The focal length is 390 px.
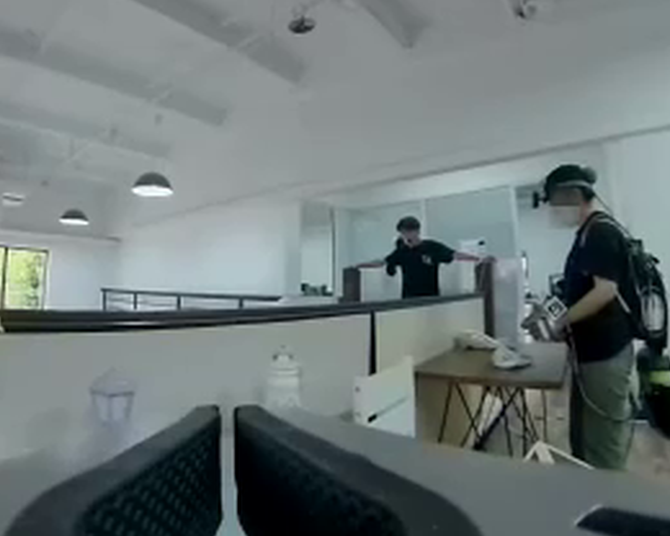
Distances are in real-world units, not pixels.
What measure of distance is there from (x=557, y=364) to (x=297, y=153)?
3.881 metres

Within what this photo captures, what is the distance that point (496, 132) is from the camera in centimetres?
356.6

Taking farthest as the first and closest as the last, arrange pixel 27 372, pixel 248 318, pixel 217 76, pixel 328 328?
pixel 217 76
pixel 328 328
pixel 248 318
pixel 27 372

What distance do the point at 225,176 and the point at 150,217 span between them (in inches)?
58.82

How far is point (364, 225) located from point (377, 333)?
415.0cm

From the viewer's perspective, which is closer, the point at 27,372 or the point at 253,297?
the point at 27,372

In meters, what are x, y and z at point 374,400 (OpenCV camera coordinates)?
(0.115, 0.357, 1.074)

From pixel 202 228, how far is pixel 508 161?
4.090m

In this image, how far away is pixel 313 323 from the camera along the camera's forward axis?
114.0 centimetres

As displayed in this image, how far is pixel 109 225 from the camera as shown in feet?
17.823

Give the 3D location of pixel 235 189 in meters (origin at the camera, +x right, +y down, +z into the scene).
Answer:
(-1.349, -1.090, 5.208)

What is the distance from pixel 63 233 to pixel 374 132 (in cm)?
461.3

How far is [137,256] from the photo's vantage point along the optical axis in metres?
5.816

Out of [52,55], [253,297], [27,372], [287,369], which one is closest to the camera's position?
[27,372]

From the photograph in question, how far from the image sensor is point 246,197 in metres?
5.085

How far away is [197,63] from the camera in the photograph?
13.031 ft

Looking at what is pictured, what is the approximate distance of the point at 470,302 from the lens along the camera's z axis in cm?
264.3

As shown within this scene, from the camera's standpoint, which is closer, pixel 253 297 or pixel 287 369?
pixel 287 369

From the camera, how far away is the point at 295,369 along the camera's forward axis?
0.833m

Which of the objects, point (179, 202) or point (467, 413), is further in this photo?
point (179, 202)

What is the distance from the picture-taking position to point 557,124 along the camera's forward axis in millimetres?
3252

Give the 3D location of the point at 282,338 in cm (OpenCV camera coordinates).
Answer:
(-13.3, 18.8, 102.3)

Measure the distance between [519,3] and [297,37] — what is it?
220.8 centimetres
